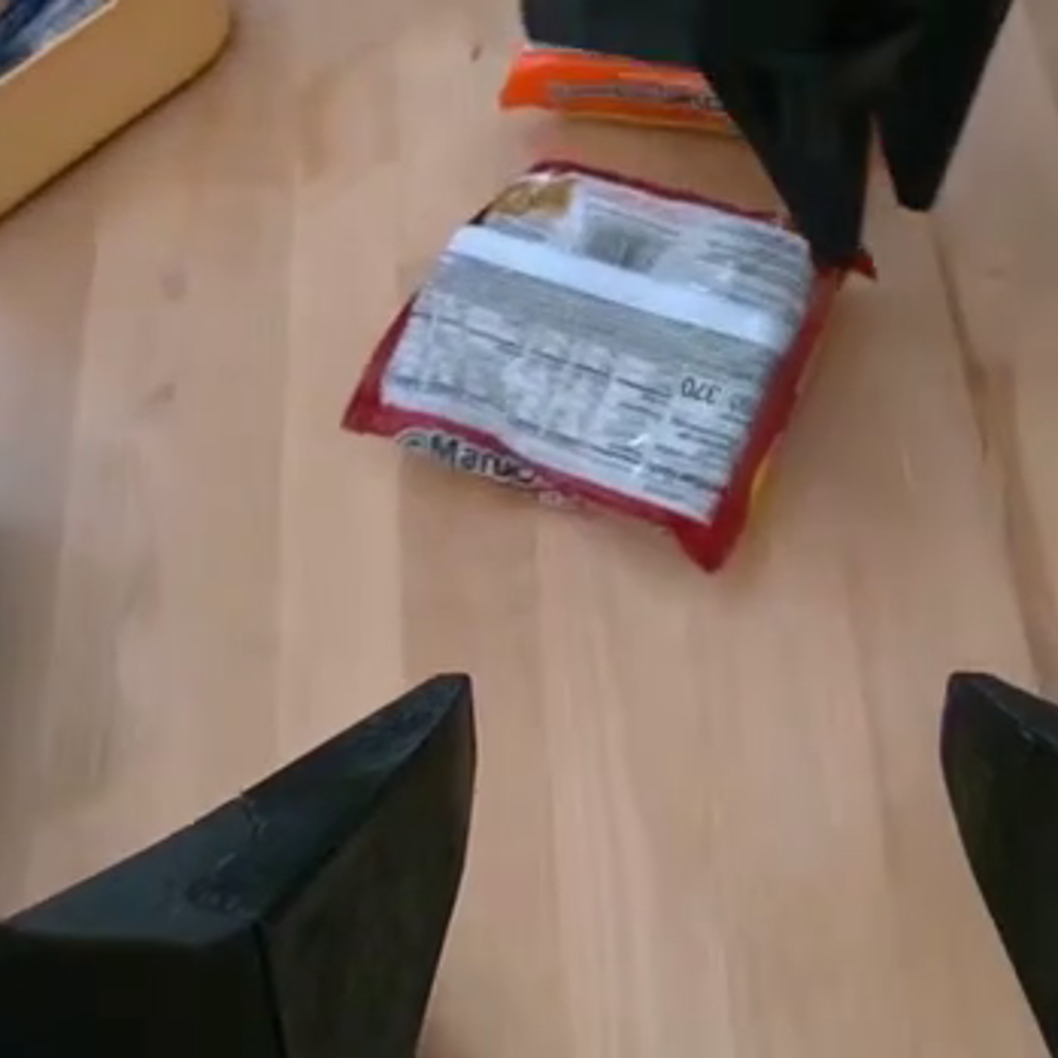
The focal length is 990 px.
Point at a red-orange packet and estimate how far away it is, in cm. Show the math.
Location: (592, 353)
Opposite edges: (432, 273), (788, 411)
Apparent size = √((788 - 432)² + (411 - 273)²) = 382 px
Actual size ≈ 12.2 cm
Depth = focal length × actual size / apparent size = 990 × 12.2 / 382 = 31.6 cm
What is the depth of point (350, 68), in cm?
40.4
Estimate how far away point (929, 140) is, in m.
0.263
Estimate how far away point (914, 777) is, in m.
0.263
